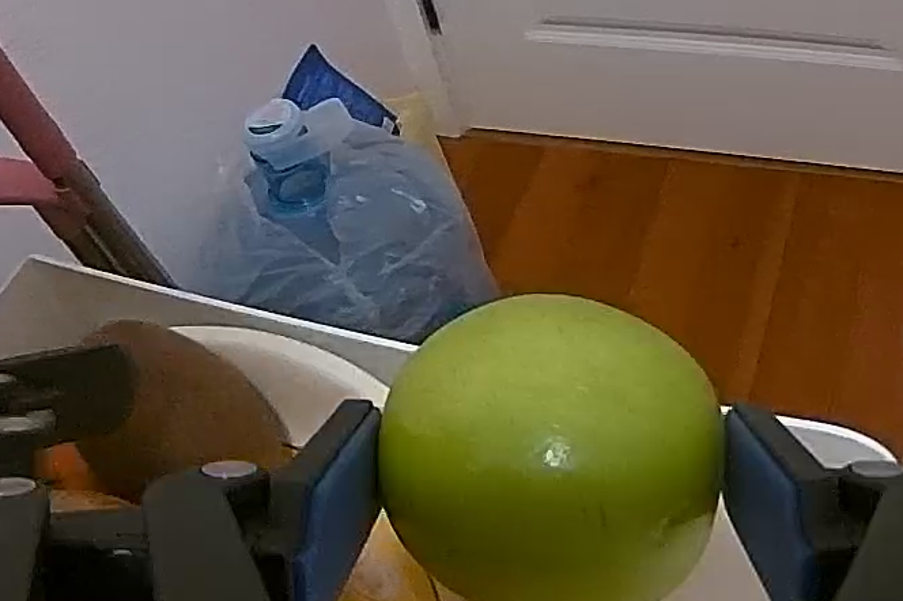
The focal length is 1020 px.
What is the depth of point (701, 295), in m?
1.224
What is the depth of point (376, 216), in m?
0.861
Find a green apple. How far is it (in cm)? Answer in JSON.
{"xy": [550, 441], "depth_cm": 11.4}
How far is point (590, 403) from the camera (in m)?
0.116
